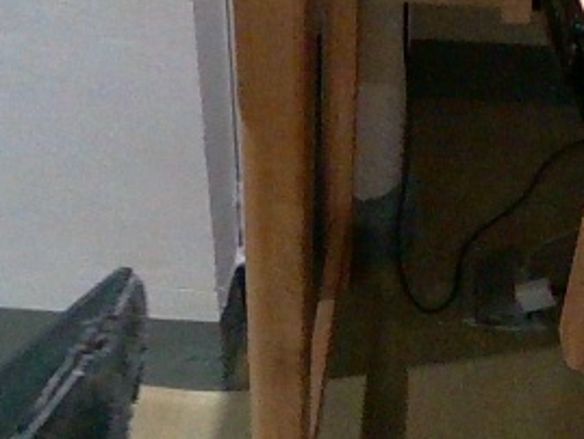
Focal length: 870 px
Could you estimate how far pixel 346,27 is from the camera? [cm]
86 cm
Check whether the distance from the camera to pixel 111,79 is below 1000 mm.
Yes
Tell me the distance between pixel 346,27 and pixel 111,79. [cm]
24 cm
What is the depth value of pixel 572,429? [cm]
96 cm
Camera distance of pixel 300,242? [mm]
515 mm
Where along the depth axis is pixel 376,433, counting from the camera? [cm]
96 cm
